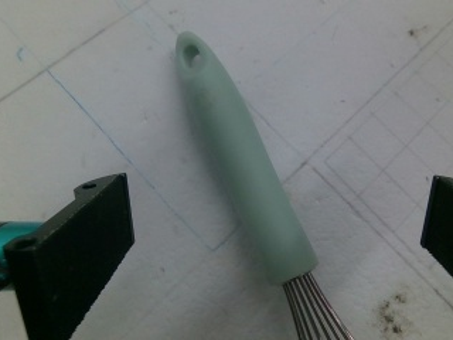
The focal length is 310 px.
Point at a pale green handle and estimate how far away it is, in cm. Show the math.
Pixel: (222, 119)
Endpoints: (216, 165), (263, 144)
Size in pixels = sqrt((263 - 216)**2 + (165 - 144)**2) = 51 px
Physical size ~ 2.3 cm
Depth = focal length * physical size / size in pixels = 310 * 2.3 / 51 = 14.0 cm
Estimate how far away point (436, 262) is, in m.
0.148
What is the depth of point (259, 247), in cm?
12.5
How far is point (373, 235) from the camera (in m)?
0.149
